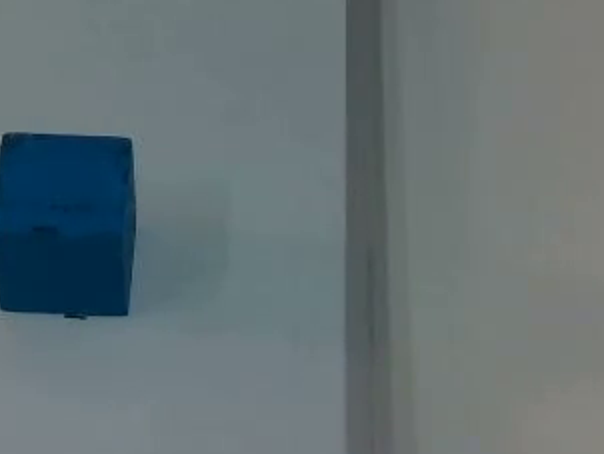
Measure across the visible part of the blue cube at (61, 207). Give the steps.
Actual size ≈ 6.8 cm
Edges: (58, 314), (64, 134)
Apparent size = √((64 - 58)² + (314 - 134)²) = 180 px
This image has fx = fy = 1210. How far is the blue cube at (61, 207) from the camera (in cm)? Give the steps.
Depth = focal length × actual size / apparent size = 1210 × 6.8 / 180 = 45.7 cm
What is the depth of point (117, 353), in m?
0.454
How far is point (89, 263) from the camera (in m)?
0.438
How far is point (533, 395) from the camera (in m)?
0.448
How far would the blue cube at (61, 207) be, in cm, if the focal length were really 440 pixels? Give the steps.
Depth = focal length × actual size / apparent size = 440 × 6.8 / 180 = 16.6 cm
